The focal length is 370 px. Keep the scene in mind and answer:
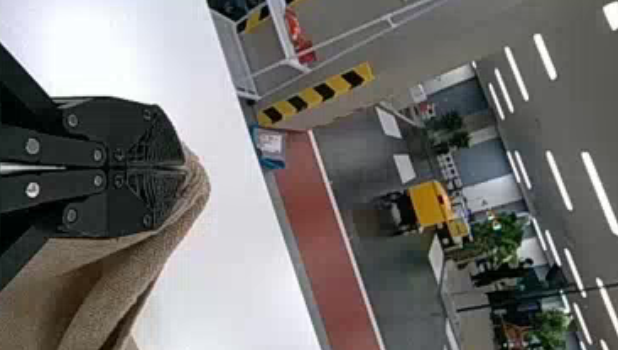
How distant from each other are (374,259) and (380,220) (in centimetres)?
83.1

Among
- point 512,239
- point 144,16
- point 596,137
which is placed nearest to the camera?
point 144,16

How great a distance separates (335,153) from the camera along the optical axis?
12.299 ft

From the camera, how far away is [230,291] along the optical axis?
0.461m

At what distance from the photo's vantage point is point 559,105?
569.7 cm

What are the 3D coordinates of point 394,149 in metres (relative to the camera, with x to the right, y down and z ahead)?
(1.610, -0.483, 6.926)

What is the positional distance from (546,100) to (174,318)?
7.445 meters

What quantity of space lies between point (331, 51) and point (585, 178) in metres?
5.668

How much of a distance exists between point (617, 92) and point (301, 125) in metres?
3.396

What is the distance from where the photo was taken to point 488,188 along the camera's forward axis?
36.821 ft

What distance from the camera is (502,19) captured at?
190.2 centimetres

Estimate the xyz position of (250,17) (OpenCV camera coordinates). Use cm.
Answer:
(-37.8, -102.2, 234.4)

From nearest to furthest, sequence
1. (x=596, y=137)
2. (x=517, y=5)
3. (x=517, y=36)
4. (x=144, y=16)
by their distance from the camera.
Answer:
1. (x=144, y=16)
2. (x=517, y=5)
3. (x=517, y=36)
4. (x=596, y=137)

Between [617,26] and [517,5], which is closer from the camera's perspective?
[517,5]

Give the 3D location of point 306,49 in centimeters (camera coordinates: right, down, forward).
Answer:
(-1.5, -71.0, 205.8)

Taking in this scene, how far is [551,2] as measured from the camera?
6.169 ft

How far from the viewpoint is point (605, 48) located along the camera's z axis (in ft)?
11.907

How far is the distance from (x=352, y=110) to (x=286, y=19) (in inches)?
40.39

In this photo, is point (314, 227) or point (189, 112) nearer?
point (189, 112)

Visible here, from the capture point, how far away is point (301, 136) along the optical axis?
3077 millimetres

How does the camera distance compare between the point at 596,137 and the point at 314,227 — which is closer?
the point at 314,227

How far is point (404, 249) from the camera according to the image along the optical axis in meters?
5.034

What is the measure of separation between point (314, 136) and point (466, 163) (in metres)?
9.279
